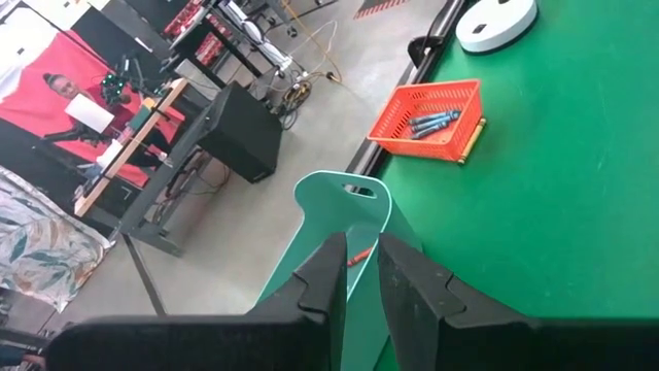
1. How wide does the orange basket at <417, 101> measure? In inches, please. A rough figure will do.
Close to 6 inches.
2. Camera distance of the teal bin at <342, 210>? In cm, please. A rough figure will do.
Its depth is about 49 centimeters.
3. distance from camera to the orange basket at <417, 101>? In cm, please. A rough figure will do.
The orange basket at <417, 101> sits about 56 centimeters away.
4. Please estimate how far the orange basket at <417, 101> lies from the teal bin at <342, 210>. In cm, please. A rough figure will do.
Approximately 23 centimeters.
